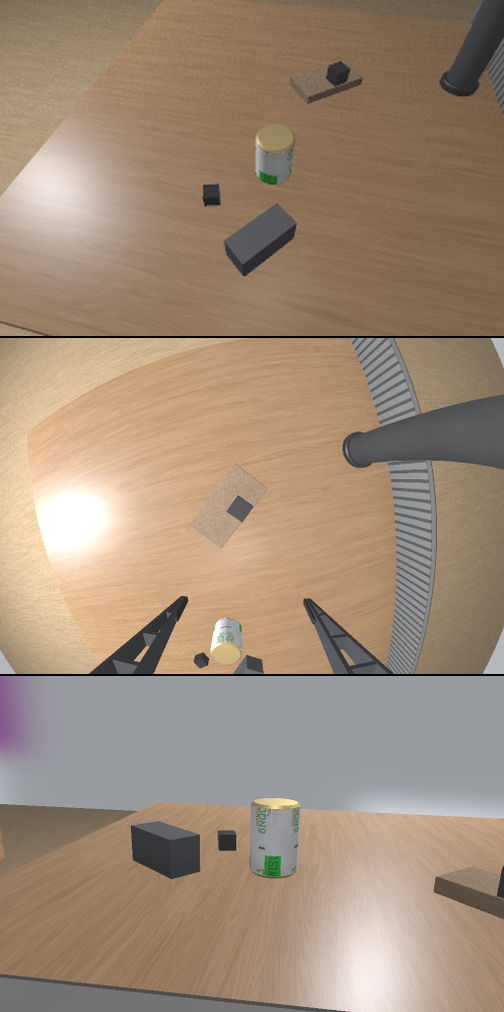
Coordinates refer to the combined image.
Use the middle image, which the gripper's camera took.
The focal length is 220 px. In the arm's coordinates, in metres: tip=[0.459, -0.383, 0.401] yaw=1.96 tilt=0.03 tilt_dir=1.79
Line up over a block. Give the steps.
Block: at (239, 509)
Going straight down, the gripper lands at: (242, 524)
Error right in the picture ≈ -0.006 m
Error up in the picture ≈ 0.041 m
Picture right, in the arm's axes = (cos(yaw), sin(yaw)) = (cos(1.96), sin(1.96)) = (-0.379, 0.925)
Picture up, in the arm's axes = (-sin(yaw), cos(yaw)) = (-0.925, -0.379)
Move = error right × picture right + error up × picture up = -0.006 × (-0.379, 0.925) + 0.041 × (-0.925, -0.379) = (-0.036, -0.021) m
New position = tip + move = (0.459, -0.383) + (-0.036, -0.021) = (0.423, -0.404) m
Length of the move = √((-0.036)² + (-0.021)²) = 0.042 m
Already lined up (within 0.02 m)? 0.042 ≥ 0.02, so no
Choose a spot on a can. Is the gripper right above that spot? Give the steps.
Can: at (227, 641)
Going straight down, the gripper lands at: (242, 524)
Error right in the picture ≈ -0.033 m
Error up in the picture ≈ -0.248 m
Picture right, in the arm's axes = (cos(yaw), sin(yaw)) = (cos(1.96), sin(1.96)) = (-0.379, 0.925)
Picture up, in the arm's axes = (-sin(yaw), cos(yaw)) = (-0.925, -0.379)
Move = error right × picture right + error up × picture up = -0.033 × (-0.379, 0.925) + (-0.248) × (-0.925, -0.379) = (0.242, 0.063) m
New position = tip + move = (0.459, -0.383) + (0.242, 0.063) = (0.701, -0.320) m
Length of the move = √(0.242² + 0.063²) = 0.250 m
Lined up (within 0.02 m)? 0.250 ≥ 0.02, so no
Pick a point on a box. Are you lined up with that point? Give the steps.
Box: at (220, 501)
Going straight down, the gripper lands at: (242, 524)
Error right in the picture ≈ -0.049 m
Error up in the picture ≈ 0.055 m
Picture right, in the arm's axes = (cos(yaw), sin(yaw)) = (cos(1.96), sin(1.96)) = (-0.379, 0.925)
Picture up, in the arm's axes = (-sin(yaw), cos(yaw)) = (-0.925, -0.379)
Move = error right × picture right + error up × picture up = -0.049 × (-0.379, 0.925) + 0.055 × (-0.925, -0.379) = (-0.032, -0.066) m
New position = tip + move = (0.459, -0.383) + (-0.032, -0.066) = (0.427, -0.449) m
Length of the move = √((-0.032)² + (-0.066)²) = 0.073 m
Lined up (within 0.02 m)? 0.073 ≥ 0.02, so no
